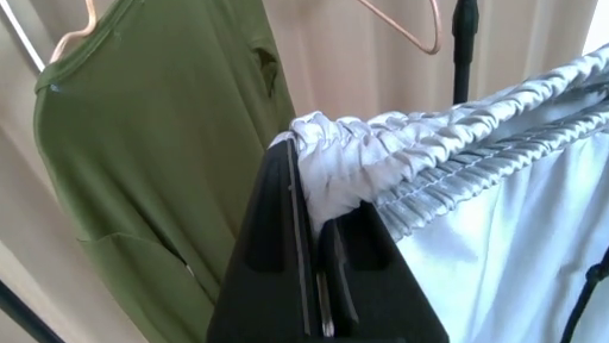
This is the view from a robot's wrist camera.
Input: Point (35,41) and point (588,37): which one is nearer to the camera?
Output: The nearer to the camera, of point (35,41) and point (588,37), is point (35,41).
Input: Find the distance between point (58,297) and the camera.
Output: Measured from the camera, point (58,297) is 72.4 centimetres away.
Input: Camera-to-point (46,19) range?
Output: The depth at point (46,19) is 49.5 centimetres.
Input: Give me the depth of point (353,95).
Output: In this image, the depth of point (353,95) is roughly 81.2 centimetres.
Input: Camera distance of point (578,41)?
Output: Looking through the camera, point (578,41) is about 103.2 centimetres away.
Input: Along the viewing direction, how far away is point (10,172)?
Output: Measured from the camera, point (10,172) is 57.3 centimetres away.
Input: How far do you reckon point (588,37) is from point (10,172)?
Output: Point (588,37) and point (10,172) are 132.2 centimetres apart.
